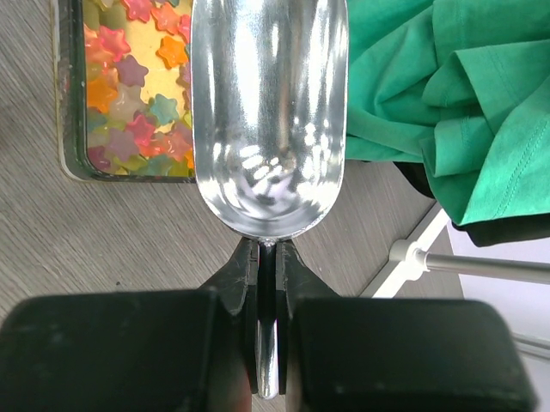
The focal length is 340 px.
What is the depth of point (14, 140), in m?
0.19
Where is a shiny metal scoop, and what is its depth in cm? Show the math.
Pixel: (270, 57)
Endpoints: (193, 121), (345, 121)
Size in pixels = 345 − 193 = 152 px
Actual size ≈ 5.7 cm
Depth = focal length × actual size / size in pixels = 340 × 5.7 / 152 = 12.8 cm
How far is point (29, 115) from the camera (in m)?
0.19
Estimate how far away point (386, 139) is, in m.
0.29
